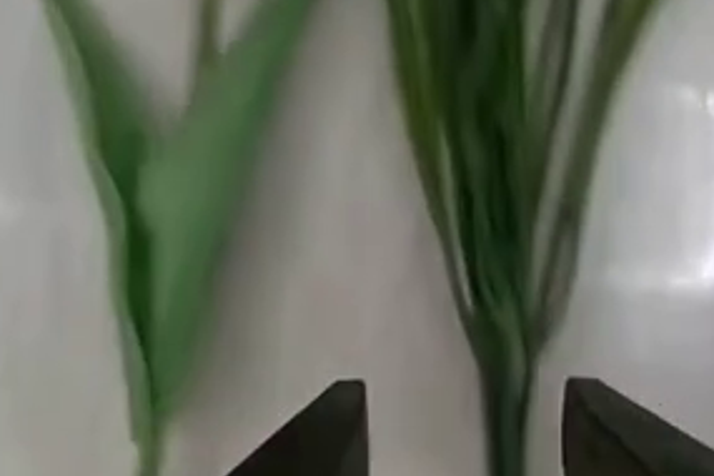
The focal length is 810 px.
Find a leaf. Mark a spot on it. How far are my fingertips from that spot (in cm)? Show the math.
Where the fingertips would meet: at (466, 416), depth ~ 10.9 cm
Leaf: at (196, 171), depth ~ 15.4 cm
Ahead = object depth - fingertip depth = 15.4 - 10.9 = 4.5 cm
Right of the fingertips ~ -4.7 cm
Down from the fingertips ~ -3.9 cm
Straight-line distance = sqrt(ahead**2 + right**2 + down**2) = sqrt(4.5**2 + (-4.7)**2 + (-3.9)**2) = 7.6 cm
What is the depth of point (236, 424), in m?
0.171
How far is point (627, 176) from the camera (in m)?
0.161
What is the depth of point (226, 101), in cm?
15.5
